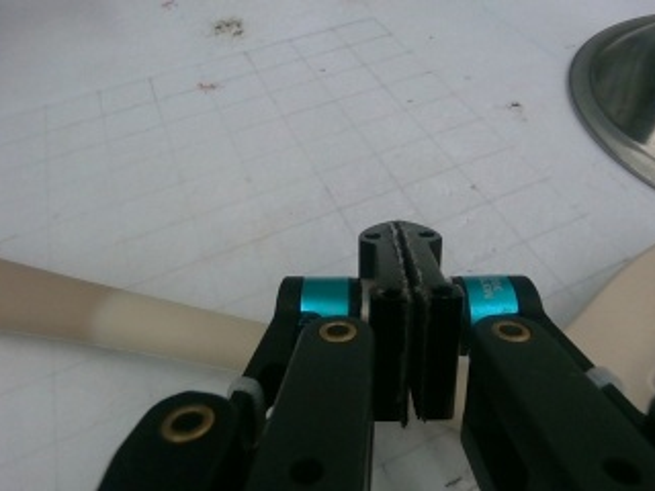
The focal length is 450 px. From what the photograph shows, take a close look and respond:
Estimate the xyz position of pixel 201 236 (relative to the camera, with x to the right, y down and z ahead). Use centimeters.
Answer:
(-4.2, -0.3, 15.3)

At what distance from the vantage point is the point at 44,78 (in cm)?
22.6

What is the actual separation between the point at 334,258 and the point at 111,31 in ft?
0.67

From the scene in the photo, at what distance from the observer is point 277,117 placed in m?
0.19

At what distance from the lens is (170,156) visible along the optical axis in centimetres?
18.0

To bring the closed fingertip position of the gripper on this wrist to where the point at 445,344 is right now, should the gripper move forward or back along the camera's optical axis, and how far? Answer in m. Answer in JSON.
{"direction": "back", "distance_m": 0.040}

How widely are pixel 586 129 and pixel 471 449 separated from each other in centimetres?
14.7

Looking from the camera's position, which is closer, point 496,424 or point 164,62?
point 496,424

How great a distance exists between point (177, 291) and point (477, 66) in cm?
16.2

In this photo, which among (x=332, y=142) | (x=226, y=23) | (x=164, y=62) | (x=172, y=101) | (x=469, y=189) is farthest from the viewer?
(x=226, y=23)

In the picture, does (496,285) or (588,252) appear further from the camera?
(588,252)

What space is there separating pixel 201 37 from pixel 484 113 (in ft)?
0.51

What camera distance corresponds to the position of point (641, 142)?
0.16 metres

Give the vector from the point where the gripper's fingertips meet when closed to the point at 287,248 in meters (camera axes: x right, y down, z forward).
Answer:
(-0.027, -0.005, 0.034)

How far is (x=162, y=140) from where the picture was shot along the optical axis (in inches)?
7.36

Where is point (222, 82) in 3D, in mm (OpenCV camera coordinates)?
(-49, -76, 210)

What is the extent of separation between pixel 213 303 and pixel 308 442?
0.09m

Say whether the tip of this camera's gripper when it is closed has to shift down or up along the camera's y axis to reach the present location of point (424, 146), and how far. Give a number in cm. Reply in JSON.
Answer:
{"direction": "up", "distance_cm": 4.5}

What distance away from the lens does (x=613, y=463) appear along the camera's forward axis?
4.3cm

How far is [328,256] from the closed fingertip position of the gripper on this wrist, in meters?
0.03

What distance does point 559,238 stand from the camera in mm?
138

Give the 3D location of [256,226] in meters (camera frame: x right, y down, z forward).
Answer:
(-0.024, -0.007, 0.153)

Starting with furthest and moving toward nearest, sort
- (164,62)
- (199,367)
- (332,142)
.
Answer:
(164,62) > (332,142) > (199,367)

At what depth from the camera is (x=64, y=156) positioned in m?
0.19

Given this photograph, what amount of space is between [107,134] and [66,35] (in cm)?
10.5

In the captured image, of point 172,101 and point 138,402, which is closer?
point 138,402

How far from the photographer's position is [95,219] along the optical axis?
0.531 feet
